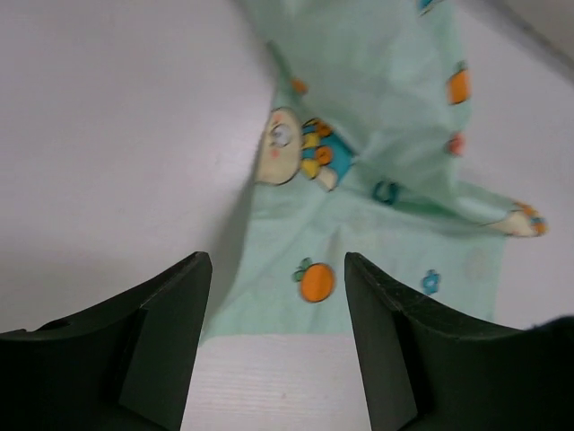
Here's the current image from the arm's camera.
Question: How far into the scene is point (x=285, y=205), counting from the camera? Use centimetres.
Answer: 29.6

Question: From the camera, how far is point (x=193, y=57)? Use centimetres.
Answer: 26.3

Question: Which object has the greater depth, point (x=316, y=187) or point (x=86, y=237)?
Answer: point (x=316, y=187)

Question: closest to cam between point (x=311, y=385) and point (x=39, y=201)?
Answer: point (x=39, y=201)

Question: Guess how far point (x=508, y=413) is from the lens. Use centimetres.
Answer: 4.4

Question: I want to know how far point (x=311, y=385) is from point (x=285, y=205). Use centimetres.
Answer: 16.4

